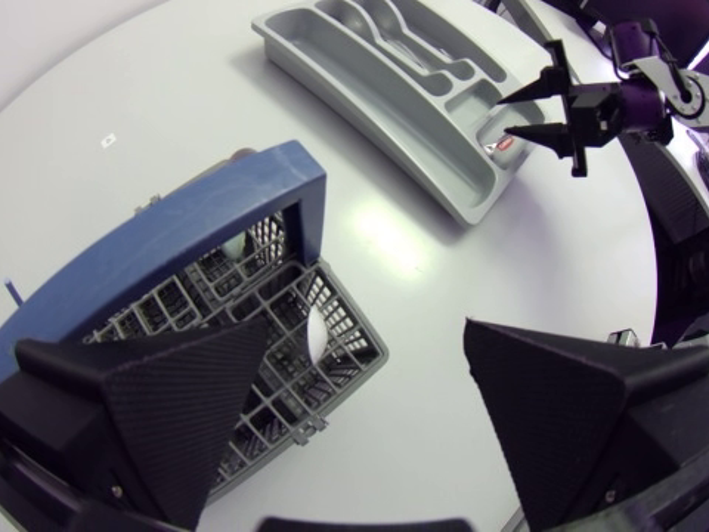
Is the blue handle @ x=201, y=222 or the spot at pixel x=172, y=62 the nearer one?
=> The blue handle @ x=201, y=222
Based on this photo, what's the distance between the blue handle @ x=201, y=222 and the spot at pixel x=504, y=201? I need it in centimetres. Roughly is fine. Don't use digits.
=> Thirty-eight centimetres
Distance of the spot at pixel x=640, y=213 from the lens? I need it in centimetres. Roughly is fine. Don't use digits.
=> Forty-six centimetres
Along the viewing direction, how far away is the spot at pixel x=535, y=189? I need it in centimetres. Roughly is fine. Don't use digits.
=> Forty centimetres
